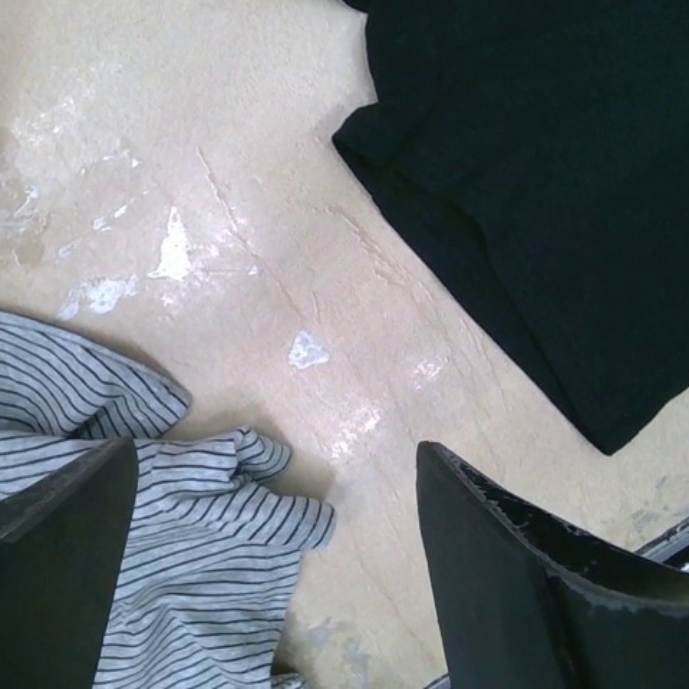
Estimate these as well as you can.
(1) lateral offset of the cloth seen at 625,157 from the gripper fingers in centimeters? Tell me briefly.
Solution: 13.1 cm right.
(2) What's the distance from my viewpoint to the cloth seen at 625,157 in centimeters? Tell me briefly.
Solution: That's 23.7 cm.
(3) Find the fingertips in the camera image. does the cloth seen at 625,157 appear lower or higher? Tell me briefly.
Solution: The cloth seen at 625,157 is higher in the camera image.
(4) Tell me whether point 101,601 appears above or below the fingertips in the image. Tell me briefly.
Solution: In the image, point 101,601 is below the fingertips.
